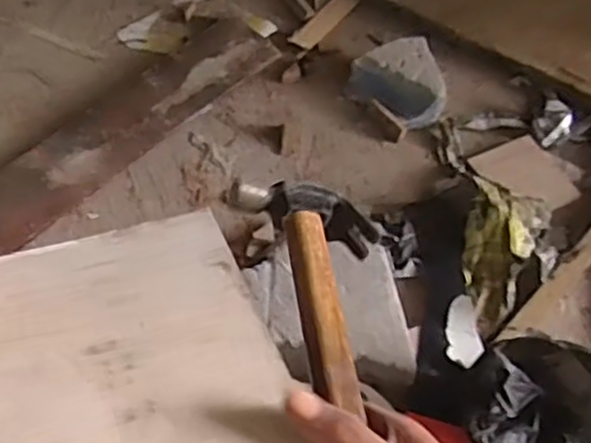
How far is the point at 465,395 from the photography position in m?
0.775

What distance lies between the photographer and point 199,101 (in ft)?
3.620

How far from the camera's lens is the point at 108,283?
0.362m

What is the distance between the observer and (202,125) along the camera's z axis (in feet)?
3.624

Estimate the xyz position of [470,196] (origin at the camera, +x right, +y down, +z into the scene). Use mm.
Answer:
(229, -27, 1014)

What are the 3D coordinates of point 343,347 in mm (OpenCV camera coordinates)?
(24, 68, 379)

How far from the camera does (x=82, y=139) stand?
101.5cm

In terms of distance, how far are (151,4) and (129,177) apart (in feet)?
1.194

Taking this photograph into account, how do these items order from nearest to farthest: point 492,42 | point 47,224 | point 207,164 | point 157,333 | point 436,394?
point 157,333 → point 436,394 → point 47,224 → point 207,164 → point 492,42

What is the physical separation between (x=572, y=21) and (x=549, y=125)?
184 millimetres

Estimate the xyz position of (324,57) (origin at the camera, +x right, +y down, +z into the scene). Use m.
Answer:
(0.037, -0.257, 1.200)

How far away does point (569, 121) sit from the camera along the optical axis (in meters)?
1.166

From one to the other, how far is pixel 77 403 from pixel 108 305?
6.0cm

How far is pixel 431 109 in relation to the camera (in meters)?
1.125

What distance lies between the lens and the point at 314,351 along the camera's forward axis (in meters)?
0.378

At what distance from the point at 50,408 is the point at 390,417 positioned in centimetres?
16.5

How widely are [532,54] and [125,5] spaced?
681mm

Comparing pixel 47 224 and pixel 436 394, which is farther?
pixel 47 224

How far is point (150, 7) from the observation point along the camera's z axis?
48.48 inches

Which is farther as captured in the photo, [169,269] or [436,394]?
[436,394]

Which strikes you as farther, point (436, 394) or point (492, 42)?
point (492, 42)

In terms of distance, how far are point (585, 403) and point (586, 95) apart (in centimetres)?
54.9

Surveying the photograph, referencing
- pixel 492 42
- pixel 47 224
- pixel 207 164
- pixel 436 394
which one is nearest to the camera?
pixel 436 394
